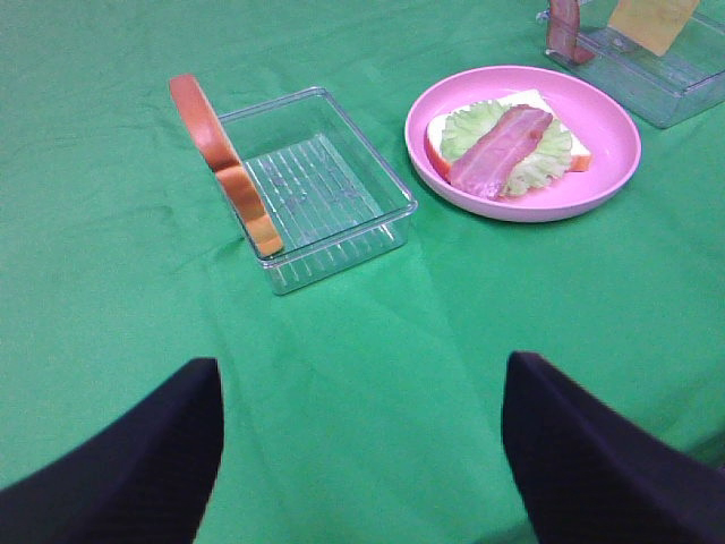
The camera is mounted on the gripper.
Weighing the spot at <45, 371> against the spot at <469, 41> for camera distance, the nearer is the spot at <45, 371>.
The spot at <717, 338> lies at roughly 40.4 centimeters from the camera.
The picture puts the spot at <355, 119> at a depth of 59.3 centimeters.
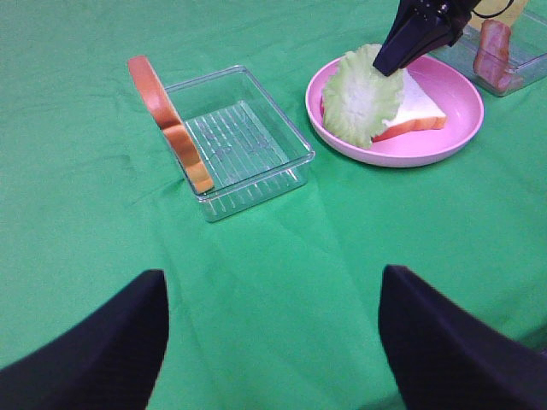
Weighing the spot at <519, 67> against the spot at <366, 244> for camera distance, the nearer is the spot at <366, 244>.
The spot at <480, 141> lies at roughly 50.6 centimeters from the camera.
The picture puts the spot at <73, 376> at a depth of 6.9 centimeters.
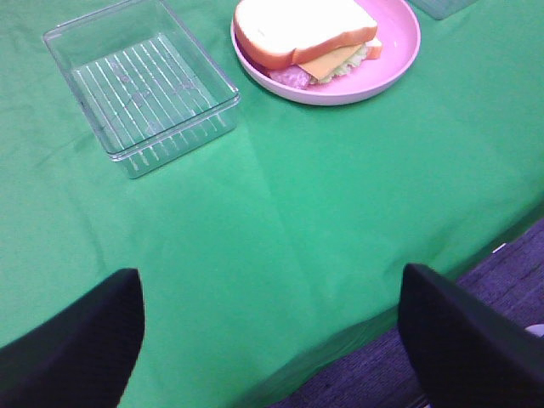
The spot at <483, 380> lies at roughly 8.0 centimeters from the camera.
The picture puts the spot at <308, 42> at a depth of 42.5 centimeters.
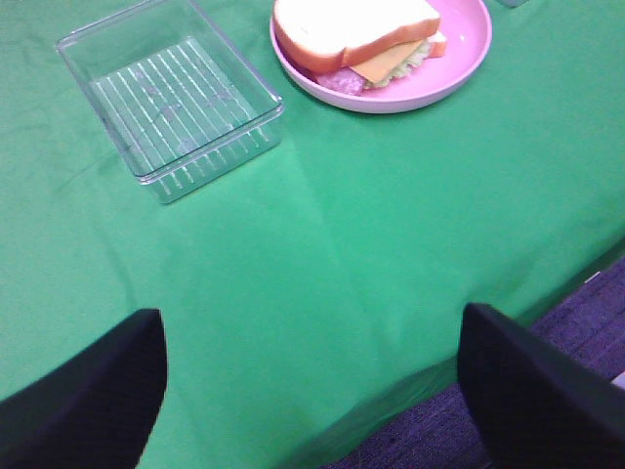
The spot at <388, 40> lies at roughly 43.0 centimeters from the camera.
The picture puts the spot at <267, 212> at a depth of 40.0 centimeters.
